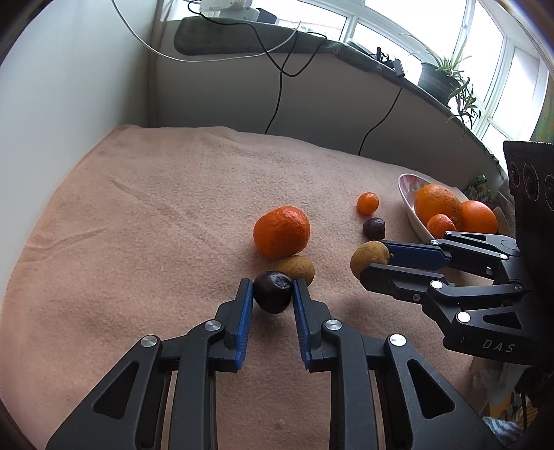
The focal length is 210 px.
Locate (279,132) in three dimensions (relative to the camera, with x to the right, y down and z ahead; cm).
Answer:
(1.4, -20.8, 42.0)

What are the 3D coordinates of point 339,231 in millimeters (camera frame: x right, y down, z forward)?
(62, 1, 192)

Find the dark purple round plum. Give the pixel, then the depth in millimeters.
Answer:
(271,291), 110 millimeters

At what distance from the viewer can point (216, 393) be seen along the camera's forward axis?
8.6 centimetres

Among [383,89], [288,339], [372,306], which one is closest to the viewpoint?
[288,339]

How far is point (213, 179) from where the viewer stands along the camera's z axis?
19.9cm

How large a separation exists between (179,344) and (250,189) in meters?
0.159

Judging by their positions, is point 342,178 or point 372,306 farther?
point 342,178

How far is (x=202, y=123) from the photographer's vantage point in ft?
1.272

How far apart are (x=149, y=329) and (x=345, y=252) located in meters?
0.160

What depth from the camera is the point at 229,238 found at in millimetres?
158

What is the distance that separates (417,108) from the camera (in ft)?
1.273

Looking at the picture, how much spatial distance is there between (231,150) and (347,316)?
0.214 meters

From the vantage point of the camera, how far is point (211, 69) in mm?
305

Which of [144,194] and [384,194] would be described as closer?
[144,194]

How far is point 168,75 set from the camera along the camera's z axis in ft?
0.975

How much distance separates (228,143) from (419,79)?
0.681m

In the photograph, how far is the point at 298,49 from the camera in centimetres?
29.1
